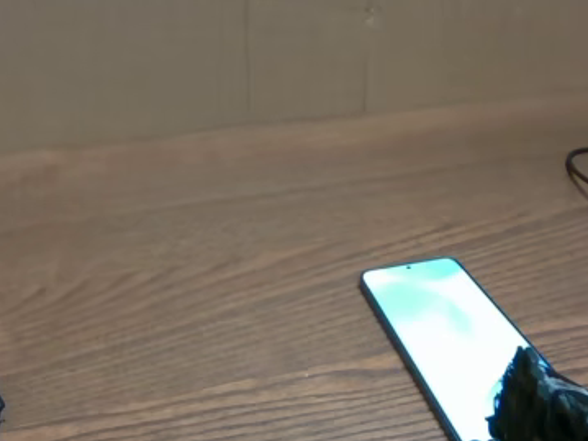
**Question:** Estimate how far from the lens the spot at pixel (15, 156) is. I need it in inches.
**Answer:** 21.7in.

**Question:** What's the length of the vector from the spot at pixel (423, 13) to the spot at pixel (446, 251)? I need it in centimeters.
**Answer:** 33.5cm.

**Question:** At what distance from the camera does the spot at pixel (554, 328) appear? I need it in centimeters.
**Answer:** 35.2cm.

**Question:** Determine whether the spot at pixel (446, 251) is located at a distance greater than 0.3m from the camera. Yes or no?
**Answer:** Yes.

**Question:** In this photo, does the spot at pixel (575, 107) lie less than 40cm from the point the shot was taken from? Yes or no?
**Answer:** No.

